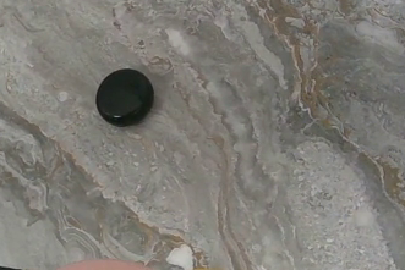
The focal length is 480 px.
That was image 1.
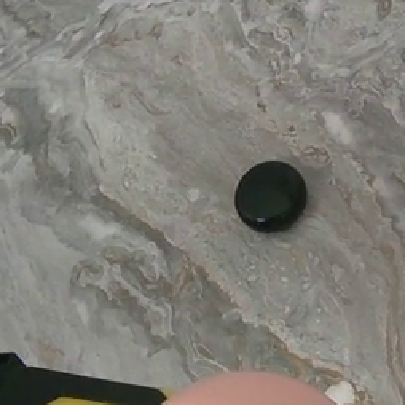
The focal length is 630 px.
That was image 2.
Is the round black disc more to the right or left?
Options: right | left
right
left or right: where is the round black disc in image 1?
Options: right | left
left
